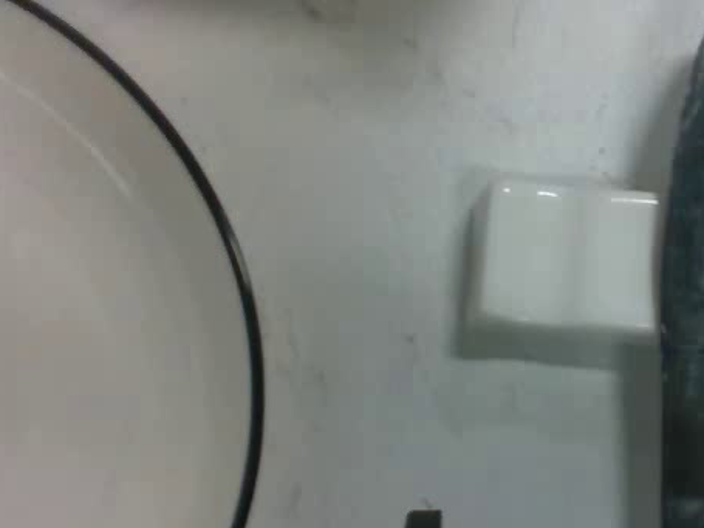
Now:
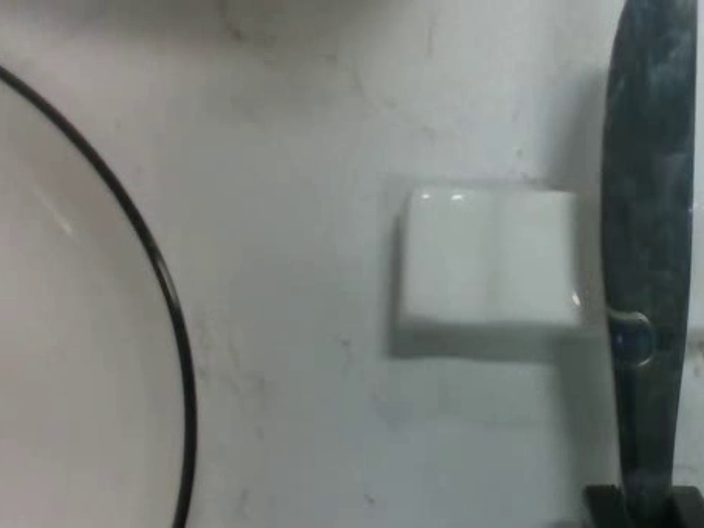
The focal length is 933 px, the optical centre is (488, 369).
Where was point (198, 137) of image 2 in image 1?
[268, 117]
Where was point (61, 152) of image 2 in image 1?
[125, 125]
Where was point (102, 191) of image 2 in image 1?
[167, 167]
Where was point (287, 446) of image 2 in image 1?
[344, 444]
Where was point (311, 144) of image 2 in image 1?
[385, 131]
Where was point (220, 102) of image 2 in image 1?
[292, 82]
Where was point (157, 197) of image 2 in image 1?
[222, 177]
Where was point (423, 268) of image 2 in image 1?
[499, 265]
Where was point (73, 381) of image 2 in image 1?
[126, 365]
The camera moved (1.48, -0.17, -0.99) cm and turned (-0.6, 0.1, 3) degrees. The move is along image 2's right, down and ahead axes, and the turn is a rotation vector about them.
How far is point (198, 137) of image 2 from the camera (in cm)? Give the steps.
Match in image 1: (268, 117)
Lens distortion: small
Corrected for the turn = (268, 117) rotated by (0.6, -0.1, -3) degrees = (252, 118)
Parallax in x = 252 - 198 = 54 px
Pixels from centre = 252 - 488 = -236 px
Depth = (focal length × move right - pixels from centre × move ahead) / parallax = (933 × 1.48 - (-236) × (-0.99)) / 54 = (1380.84 - 233.64) / 54 = 1147.2 / 54 = 21.2 cm
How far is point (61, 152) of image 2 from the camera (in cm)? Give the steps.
Match in image 1: (125, 125)
Lens distortion: small
Corrected for the turn = (125, 125) rotated by (0.6, -0.1, -3) degrees = (110, 134)
Parallax in x = 110 - 61 = 49 px
Pixels from centre = 110 - 488 = -378 px
Depth = (focal length × move right - pixels from centre × move ahead) / parallax = (933 × 1.48 - (-378) × (-0.99)) / 49 = (1380.84 - 374.22) / 49 = 1006.62 / 49 = 20.5 cm
